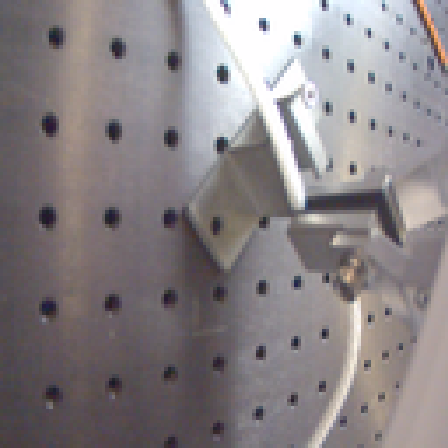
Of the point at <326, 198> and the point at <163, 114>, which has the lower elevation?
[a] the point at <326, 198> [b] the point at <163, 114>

b

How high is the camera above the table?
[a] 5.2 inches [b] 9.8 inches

a

